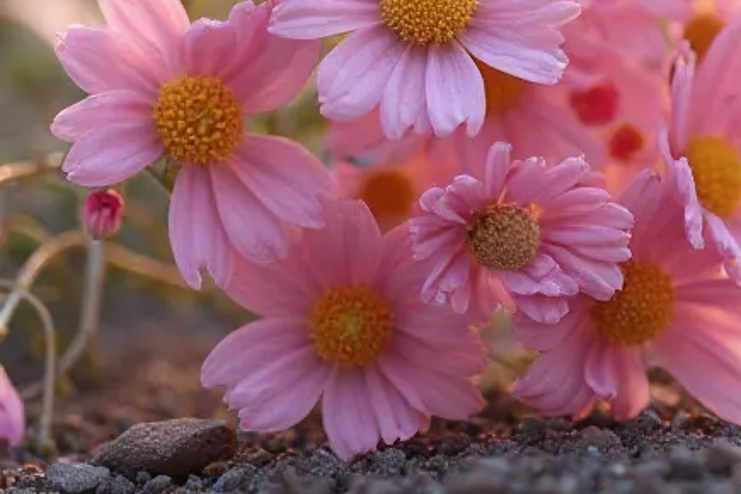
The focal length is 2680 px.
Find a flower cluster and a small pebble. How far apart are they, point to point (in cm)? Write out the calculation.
Flower cluster: at (486, 19), depth ~ 34.2 cm
Small pebble: at (167, 447), depth ~ 36.0 cm
Offset across the image ~ 7.2 cm
Depth offset = 36.0 - 34.2 = 1.8 cm
Straight-line distance = sqrt(offset across the image**2 + depth offset**2) = sqrt(7.2**2 + 1.8**2) = 7.4 cm
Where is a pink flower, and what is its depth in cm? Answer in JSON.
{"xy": [193, 120], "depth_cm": 34.8}
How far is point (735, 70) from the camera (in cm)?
37.2
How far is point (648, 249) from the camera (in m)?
0.360
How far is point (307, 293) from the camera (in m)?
0.362
